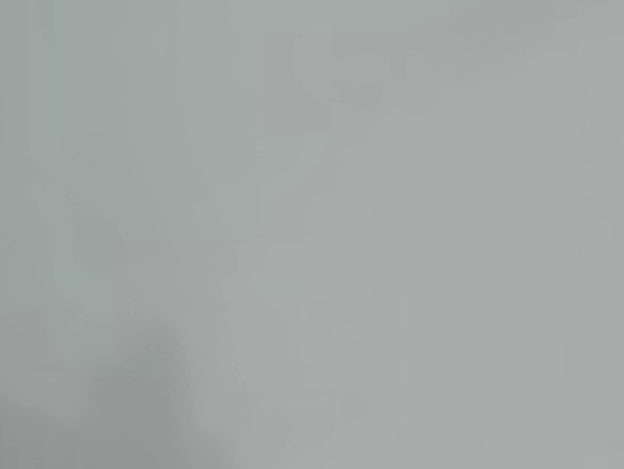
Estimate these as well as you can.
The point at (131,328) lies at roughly 40.0 centimeters from the camera.
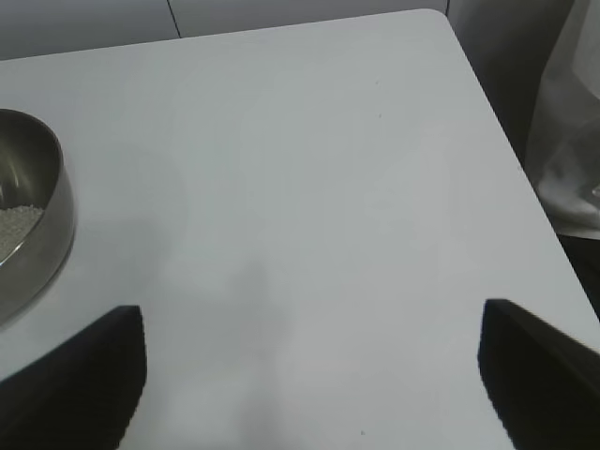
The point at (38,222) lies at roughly 35.3 centimeters from the camera.
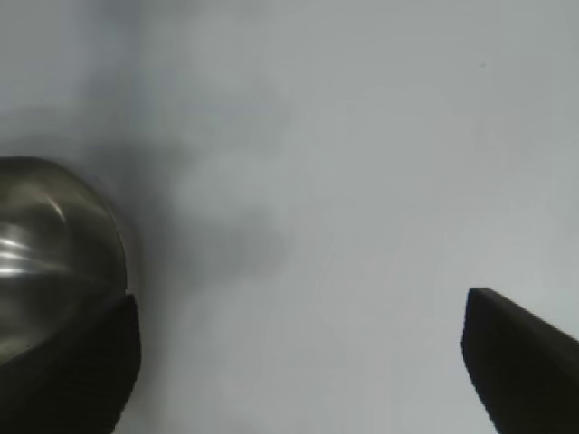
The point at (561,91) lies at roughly 41.0 centimeters from the camera.
